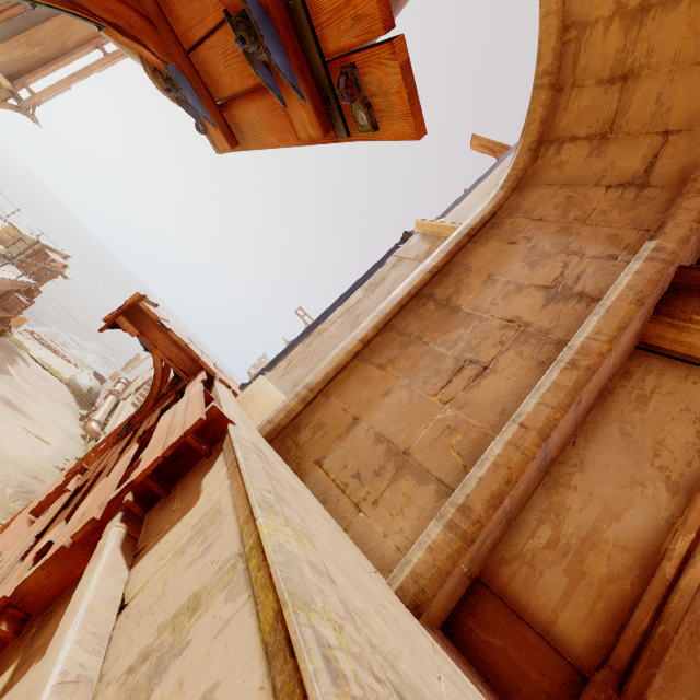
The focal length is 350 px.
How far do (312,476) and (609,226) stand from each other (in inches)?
191

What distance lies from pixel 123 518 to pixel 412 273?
4521mm

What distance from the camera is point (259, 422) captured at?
16.3ft

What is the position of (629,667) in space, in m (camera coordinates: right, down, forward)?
(2.01, 2.29, 2.52)

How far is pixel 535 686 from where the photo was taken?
8.95ft

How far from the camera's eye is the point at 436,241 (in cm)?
625

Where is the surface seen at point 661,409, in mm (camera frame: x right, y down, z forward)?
(3252, 623, 3658)

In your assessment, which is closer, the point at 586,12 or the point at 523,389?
the point at 523,389

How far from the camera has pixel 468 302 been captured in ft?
15.2

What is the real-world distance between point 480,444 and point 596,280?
245 cm

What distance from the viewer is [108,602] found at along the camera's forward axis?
173cm

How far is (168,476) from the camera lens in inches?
107

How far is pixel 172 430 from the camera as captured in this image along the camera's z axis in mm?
2904

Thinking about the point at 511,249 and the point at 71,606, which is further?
the point at 511,249

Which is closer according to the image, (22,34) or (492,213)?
(492,213)

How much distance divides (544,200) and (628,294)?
2400 millimetres

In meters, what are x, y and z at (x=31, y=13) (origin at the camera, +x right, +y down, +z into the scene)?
(-10.23, -10.79, 11.23)

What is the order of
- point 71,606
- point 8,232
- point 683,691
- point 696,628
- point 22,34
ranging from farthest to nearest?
point 8,232 > point 22,34 > point 696,628 > point 683,691 > point 71,606

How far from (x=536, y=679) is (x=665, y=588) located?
4.00ft

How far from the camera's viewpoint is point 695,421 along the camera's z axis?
347 centimetres

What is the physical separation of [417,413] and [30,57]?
16724 mm

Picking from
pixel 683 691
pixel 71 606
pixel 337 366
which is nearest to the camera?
pixel 71 606

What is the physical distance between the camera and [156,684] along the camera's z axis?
1146 millimetres
